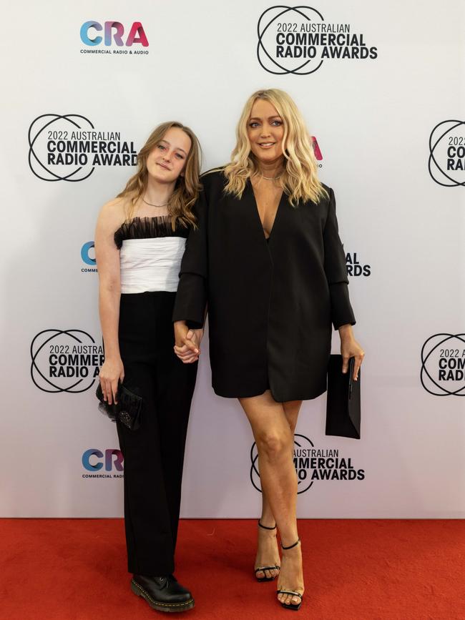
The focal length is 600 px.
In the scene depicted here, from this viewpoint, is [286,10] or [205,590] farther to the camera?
[286,10]

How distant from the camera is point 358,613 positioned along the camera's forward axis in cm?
237

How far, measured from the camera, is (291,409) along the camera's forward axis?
264cm

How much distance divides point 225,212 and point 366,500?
1.86 m

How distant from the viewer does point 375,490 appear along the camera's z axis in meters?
3.31

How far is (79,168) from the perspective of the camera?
3.10 metres

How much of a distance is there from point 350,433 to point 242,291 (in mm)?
793

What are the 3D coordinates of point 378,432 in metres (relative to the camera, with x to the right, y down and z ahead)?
(0.80, 0.67, 3.29)

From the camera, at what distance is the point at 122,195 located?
254cm

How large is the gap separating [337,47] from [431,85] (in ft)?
1.72

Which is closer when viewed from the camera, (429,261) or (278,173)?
(278,173)

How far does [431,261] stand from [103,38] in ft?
6.71

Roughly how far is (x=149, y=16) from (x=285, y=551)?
2.61 m

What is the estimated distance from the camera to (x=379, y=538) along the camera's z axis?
305 centimetres

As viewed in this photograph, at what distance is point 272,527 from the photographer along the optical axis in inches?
106

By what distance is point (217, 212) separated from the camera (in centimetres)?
247

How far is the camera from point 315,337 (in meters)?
2.51

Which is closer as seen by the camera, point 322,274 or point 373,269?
point 322,274

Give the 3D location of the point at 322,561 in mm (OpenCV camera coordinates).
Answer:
(420, 1169, 2787)

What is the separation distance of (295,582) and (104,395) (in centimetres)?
109

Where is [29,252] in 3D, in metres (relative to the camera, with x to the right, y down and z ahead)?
(-1.05, -0.30, 3.12)
